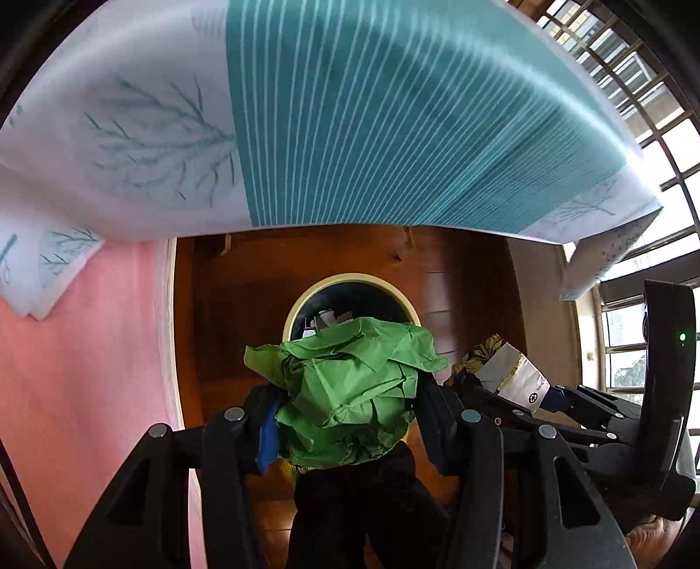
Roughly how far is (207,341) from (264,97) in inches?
24.69

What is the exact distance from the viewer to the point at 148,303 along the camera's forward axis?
25.3 centimetres

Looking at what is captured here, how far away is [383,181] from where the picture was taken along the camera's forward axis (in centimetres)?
13.7

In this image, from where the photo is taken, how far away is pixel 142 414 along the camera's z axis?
0.209m

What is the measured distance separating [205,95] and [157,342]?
1.002 feet

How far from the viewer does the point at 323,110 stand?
0.085 meters

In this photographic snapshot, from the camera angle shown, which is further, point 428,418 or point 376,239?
point 376,239

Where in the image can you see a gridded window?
(647, 109)

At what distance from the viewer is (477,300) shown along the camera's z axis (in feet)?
2.586

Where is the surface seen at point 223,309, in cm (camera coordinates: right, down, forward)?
(-30.8, 3.3, 61.1)

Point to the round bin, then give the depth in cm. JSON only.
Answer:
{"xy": [350, 280], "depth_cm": 47.7}

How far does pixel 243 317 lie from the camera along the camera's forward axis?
62.3 centimetres

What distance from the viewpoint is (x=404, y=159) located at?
0.118m

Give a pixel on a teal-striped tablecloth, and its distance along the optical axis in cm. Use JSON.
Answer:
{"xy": [393, 118], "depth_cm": 9.2}

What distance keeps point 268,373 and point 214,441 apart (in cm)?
4.0

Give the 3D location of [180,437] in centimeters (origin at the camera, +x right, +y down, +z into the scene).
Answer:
(-5.5, 4.6, 6.7)

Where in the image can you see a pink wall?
(83, 363)

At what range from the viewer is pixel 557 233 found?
21.8 cm

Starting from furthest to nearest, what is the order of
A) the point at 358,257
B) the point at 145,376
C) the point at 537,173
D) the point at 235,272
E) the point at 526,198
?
1. the point at 358,257
2. the point at 235,272
3. the point at 145,376
4. the point at 526,198
5. the point at 537,173

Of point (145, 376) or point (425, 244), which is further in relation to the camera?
point (425, 244)

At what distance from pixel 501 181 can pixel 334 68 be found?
121 mm

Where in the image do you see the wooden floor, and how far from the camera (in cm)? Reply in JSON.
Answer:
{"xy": [459, 271], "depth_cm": 79.0}

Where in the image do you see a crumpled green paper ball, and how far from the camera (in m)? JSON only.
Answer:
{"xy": [350, 394], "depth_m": 0.085}
